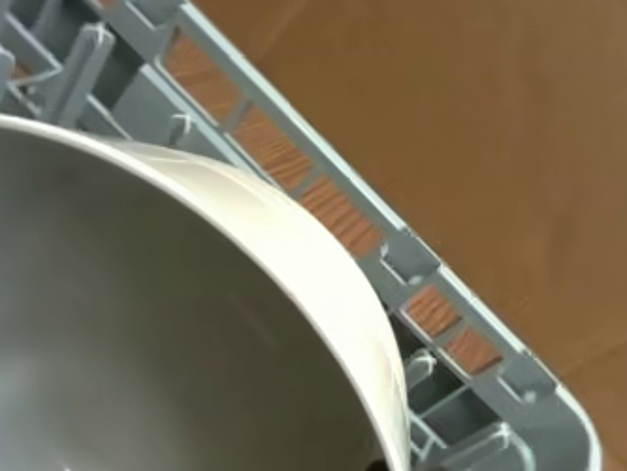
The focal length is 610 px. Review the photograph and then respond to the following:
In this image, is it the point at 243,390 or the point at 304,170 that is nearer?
the point at 243,390

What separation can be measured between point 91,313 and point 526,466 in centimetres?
26.7

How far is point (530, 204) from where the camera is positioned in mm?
452

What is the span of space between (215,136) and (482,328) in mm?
175

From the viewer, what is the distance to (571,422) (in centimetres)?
31.2

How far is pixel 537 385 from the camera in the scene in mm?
318

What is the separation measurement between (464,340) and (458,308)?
2.1cm

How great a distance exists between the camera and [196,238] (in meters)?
0.13

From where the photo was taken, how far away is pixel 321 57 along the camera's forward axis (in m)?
0.50

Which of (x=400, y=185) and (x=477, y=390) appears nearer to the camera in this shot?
(x=477, y=390)

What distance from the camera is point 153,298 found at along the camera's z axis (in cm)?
14.4

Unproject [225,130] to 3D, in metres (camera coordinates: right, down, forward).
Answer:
(-0.045, -0.055, 0.340)

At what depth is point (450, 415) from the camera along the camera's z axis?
0.34m

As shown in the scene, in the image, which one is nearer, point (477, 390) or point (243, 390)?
point (243, 390)

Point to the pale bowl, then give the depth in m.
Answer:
[55, 351], 0.148 m

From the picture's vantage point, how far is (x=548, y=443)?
1.045ft

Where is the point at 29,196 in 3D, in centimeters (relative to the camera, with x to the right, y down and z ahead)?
(-5.2, -0.7, 12.3)

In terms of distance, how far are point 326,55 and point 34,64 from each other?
0.713 feet
